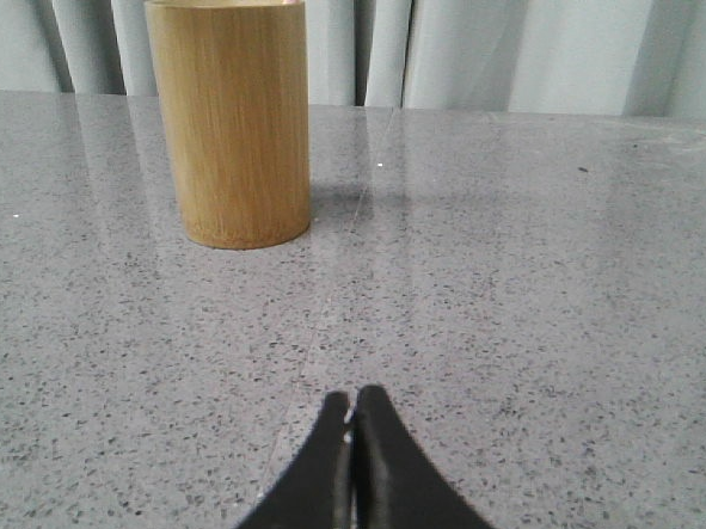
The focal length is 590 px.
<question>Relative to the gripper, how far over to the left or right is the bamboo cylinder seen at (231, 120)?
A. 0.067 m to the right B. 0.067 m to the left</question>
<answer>B.</answer>
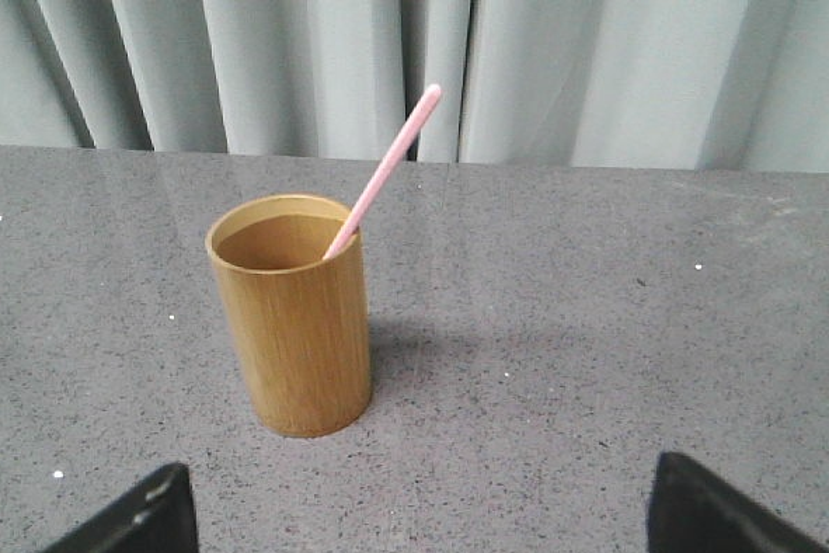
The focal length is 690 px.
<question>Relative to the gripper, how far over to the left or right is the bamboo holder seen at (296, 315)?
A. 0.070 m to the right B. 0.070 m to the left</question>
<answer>B.</answer>
